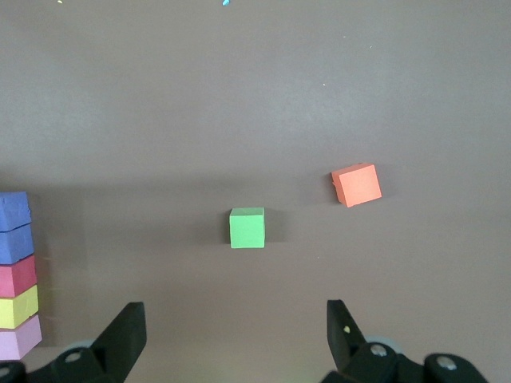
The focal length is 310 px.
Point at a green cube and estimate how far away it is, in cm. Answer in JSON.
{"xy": [247, 227], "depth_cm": 54.1}
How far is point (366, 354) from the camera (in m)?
0.10
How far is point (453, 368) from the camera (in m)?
0.09
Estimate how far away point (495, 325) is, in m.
0.62
